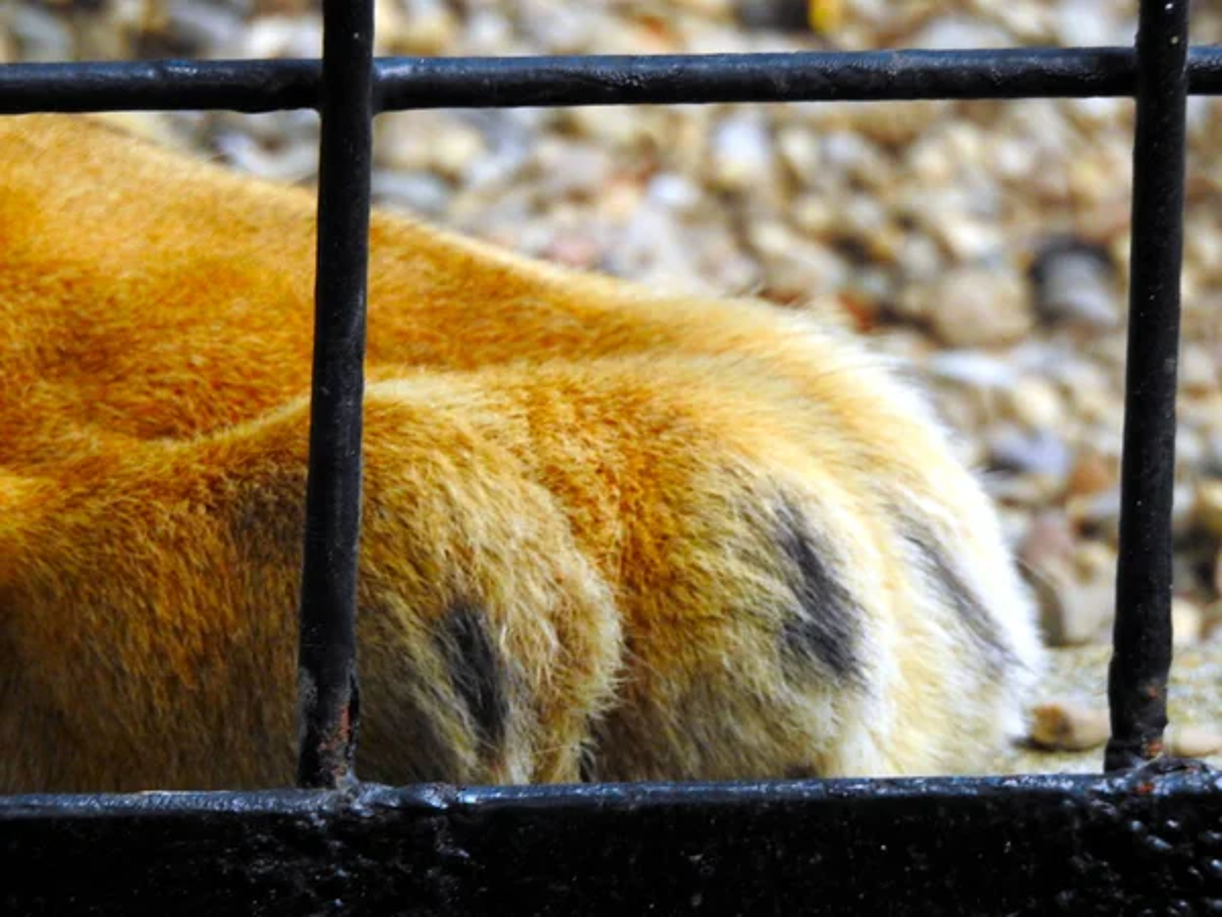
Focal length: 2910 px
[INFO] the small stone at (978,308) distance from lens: 623 millimeters
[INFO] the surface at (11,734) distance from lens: 344 millimeters
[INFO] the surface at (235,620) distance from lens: 339 millimeters
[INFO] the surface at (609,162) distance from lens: 650 millimeters
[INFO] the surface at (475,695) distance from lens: 338 millimeters
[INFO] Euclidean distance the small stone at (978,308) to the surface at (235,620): 313 millimeters
